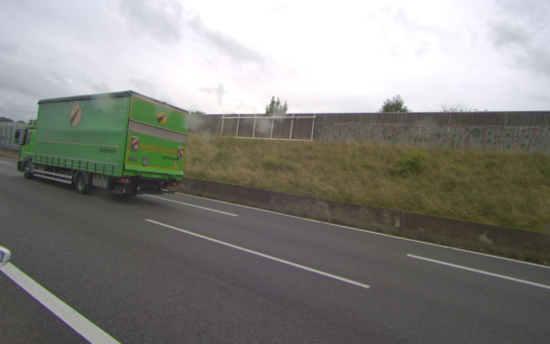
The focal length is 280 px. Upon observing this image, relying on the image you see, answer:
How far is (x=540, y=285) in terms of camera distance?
6.36 meters

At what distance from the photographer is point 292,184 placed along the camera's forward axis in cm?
1792

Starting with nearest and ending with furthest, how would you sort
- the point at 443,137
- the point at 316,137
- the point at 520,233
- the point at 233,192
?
the point at 520,233 < the point at 233,192 < the point at 443,137 < the point at 316,137

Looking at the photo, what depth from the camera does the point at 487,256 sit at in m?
9.19

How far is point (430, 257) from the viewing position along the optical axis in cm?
776

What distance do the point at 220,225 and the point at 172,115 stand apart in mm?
4441

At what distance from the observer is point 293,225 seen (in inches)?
403

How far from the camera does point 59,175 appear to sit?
1196 centimetres

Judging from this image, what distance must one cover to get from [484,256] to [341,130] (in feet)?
49.7

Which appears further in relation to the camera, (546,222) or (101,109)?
(546,222)

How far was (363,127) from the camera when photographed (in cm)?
2202

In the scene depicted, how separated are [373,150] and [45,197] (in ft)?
56.1

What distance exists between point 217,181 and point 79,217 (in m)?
13.3

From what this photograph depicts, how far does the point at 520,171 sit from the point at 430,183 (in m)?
4.26

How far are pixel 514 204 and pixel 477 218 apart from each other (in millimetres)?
1672

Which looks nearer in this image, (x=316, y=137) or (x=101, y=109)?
(x=101, y=109)

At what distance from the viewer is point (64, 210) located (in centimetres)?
752

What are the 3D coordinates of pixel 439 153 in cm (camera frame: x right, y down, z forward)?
(1025, -159, 1777)

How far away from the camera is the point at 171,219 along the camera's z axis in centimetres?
822

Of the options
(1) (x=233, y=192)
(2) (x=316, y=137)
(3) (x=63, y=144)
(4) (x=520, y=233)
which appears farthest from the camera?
(2) (x=316, y=137)

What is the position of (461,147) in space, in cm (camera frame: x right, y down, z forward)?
(1142, -192, 1746)

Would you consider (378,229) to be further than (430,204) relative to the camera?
No

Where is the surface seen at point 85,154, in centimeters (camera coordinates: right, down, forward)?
(-733, -91, 1083)
